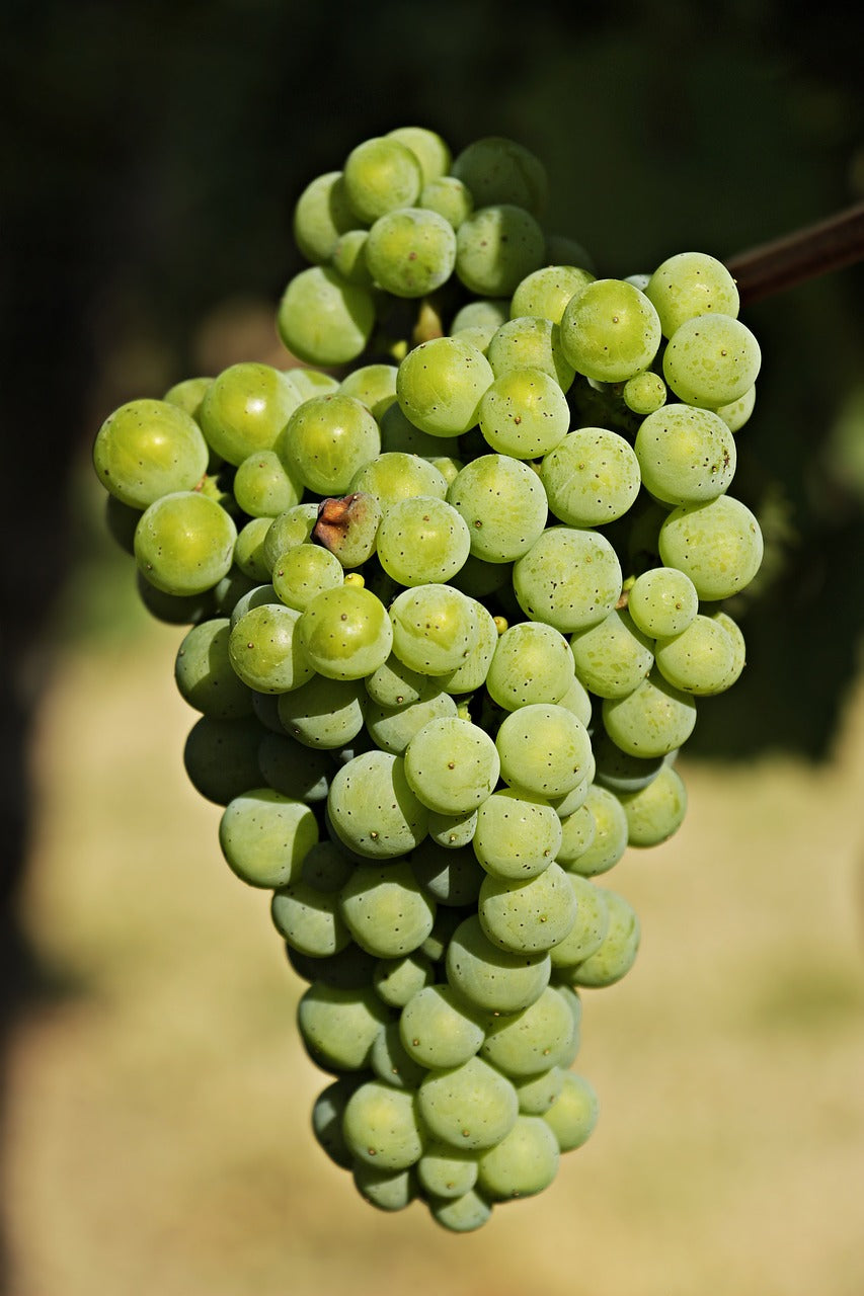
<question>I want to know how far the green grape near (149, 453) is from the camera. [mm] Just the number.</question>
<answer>227</answer>
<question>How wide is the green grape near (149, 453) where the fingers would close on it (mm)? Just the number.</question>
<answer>13</answer>
